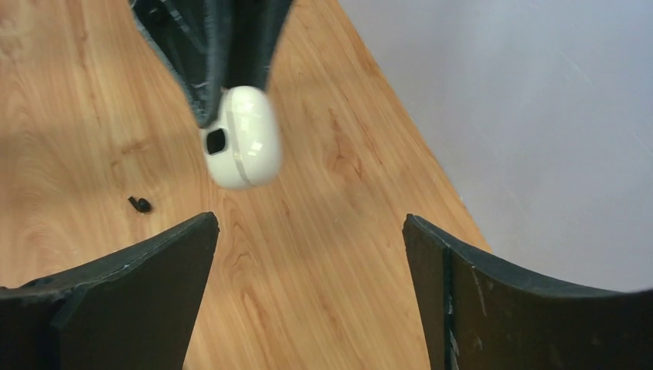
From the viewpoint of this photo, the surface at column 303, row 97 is 535 mm away.
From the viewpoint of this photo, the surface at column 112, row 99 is 460 mm away.
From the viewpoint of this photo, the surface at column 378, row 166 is 508 mm away.
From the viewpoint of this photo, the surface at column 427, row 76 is 504 mm away.
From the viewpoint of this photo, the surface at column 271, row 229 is 429 mm away.
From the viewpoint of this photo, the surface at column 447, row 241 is 104 mm away.
